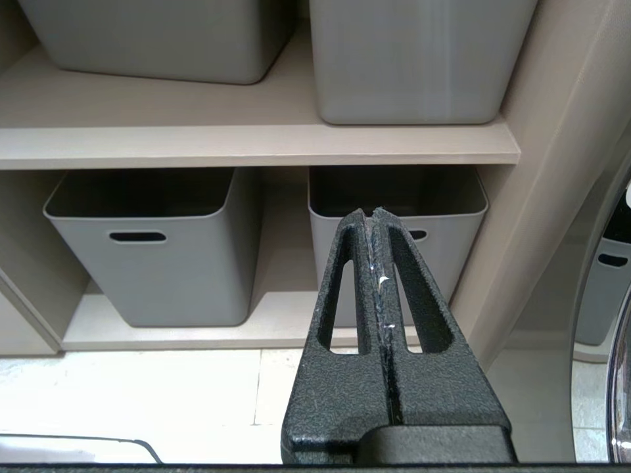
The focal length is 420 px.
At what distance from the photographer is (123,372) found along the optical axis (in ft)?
2.629

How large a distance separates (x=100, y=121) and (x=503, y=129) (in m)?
0.523

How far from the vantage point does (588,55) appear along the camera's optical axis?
1.224 ft

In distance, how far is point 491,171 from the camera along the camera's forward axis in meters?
0.594

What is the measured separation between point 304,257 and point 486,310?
1.345ft

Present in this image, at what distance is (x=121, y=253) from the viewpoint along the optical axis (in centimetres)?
64.9

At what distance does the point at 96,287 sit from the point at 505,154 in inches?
31.63

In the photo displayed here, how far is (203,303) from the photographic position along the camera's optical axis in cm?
75.8

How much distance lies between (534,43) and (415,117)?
151 mm

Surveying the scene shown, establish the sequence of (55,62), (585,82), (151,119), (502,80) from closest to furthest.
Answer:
(585,82) < (502,80) < (151,119) < (55,62)

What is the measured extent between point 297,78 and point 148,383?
597 millimetres

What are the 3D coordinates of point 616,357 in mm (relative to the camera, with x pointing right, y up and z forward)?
(242, -97, 329)

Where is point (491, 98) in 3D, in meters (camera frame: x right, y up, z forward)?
(0.215, 0.168, 0.509)

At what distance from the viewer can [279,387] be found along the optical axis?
78.1 cm

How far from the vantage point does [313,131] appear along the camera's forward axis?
1.781 ft

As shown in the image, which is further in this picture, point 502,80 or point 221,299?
point 221,299

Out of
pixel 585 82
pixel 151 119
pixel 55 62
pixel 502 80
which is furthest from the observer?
pixel 55 62

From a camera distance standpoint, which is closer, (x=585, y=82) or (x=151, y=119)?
(x=585, y=82)

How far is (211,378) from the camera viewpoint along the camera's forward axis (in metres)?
0.794

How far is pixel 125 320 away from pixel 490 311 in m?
0.646

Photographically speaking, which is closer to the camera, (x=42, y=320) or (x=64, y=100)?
(x=64, y=100)

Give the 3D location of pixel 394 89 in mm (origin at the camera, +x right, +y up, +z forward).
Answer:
(92, 175, 501)

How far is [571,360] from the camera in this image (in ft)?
1.364
